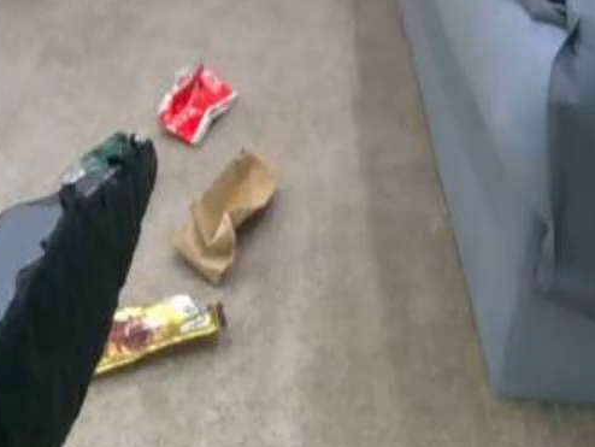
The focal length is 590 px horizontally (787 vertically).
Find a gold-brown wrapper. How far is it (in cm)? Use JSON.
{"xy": [158, 328], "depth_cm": 62.8}
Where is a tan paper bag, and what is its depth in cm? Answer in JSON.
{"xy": [227, 213], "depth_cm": 70.4}
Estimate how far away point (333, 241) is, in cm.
78.5
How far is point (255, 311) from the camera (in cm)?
67.5
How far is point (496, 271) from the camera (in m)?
0.60
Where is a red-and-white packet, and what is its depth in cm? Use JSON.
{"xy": [194, 101], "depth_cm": 97.6}
